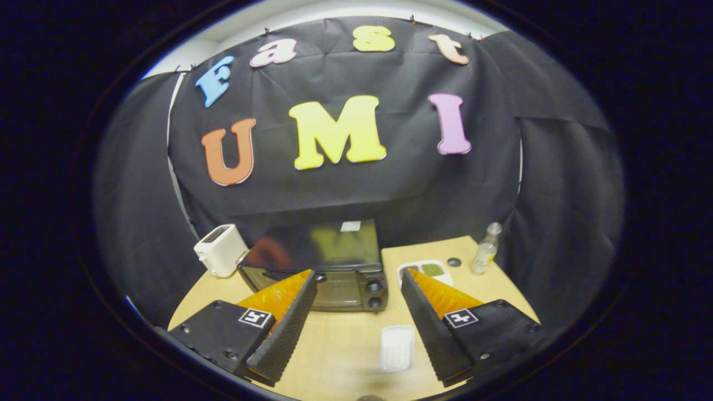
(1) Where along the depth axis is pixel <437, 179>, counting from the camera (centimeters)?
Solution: roughly 68.3 cm
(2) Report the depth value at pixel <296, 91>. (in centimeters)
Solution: roughly 56.3 cm
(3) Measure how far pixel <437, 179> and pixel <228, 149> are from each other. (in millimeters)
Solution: roughly 932 mm
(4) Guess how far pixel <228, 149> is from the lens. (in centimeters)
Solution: roughly 60.9 cm
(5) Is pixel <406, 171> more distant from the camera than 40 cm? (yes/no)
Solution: yes
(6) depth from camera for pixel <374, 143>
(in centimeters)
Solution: roughly 65.1 cm
